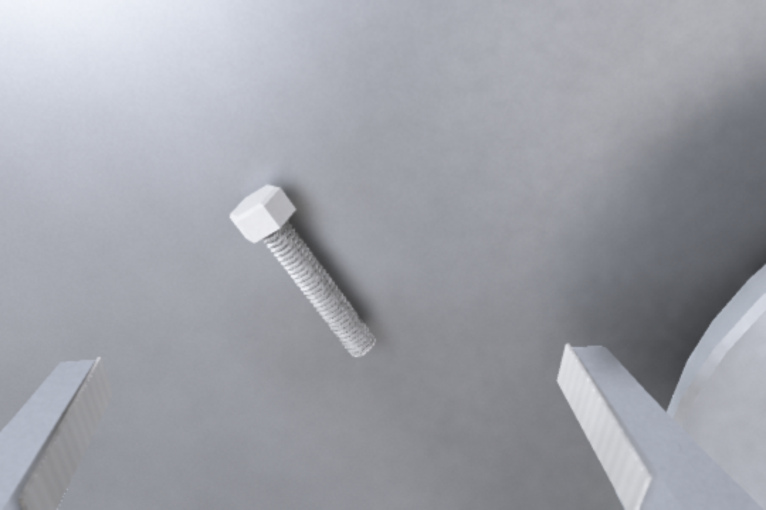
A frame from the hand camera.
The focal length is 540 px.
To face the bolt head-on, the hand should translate 1.3 cm left and 1.4 cm up.
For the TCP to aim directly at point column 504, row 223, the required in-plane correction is 4.2 cm right and 0.9 cm up.
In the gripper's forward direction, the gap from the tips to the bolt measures 3.1 cm.
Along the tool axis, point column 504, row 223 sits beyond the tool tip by 4.2 cm.
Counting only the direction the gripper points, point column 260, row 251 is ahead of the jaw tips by 4.4 cm.
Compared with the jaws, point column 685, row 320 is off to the right.
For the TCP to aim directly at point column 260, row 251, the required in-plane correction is 1.9 cm left and 0.1 cm up.
